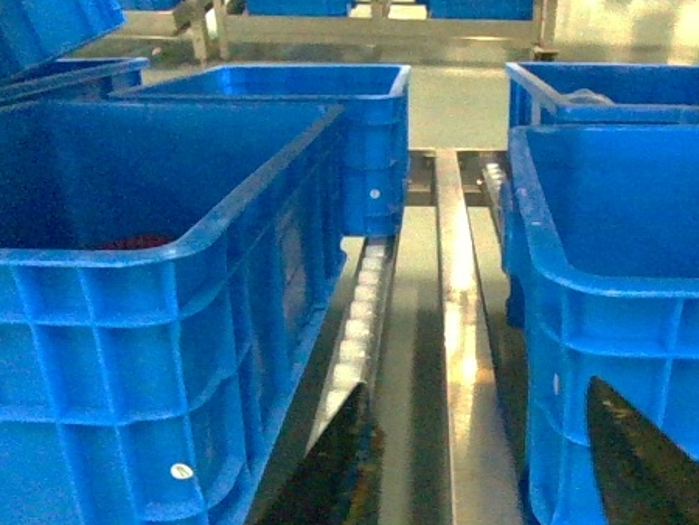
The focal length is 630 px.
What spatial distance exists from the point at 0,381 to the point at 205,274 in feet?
0.327

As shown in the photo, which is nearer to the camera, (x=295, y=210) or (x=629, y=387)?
(x=629, y=387)

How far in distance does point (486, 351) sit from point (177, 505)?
0.823ft

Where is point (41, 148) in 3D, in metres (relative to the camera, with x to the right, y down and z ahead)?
(-0.318, -0.119, 0.692)

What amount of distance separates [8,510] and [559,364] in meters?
0.275

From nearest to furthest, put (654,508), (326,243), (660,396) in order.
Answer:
(654,508), (660,396), (326,243)

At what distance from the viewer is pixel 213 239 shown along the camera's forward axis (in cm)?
26.9

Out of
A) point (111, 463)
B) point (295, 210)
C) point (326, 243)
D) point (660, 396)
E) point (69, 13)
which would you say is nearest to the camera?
point (660, 396)

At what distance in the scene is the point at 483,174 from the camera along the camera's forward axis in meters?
1.058

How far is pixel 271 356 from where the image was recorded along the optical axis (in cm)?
41.2

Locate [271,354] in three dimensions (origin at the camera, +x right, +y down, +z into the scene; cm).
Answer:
(-4.9, 6.0, 41.2)

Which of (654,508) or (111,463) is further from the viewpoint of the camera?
(111,463)

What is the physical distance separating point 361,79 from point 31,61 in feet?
1.549

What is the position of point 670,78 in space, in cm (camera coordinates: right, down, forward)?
(53.6, -30.9, 99.0)

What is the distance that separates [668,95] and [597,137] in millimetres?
623

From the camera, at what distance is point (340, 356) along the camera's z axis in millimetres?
512

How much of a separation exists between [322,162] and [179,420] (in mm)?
308

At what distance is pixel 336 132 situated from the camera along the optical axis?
594 mm

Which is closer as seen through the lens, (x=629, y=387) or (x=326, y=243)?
(x=629, y=387)

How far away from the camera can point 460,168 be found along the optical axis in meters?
1.066

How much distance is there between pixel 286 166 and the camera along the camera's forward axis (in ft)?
1.277

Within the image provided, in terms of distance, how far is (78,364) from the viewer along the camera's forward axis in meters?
0.277

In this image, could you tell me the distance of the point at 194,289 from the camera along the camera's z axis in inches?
10.89
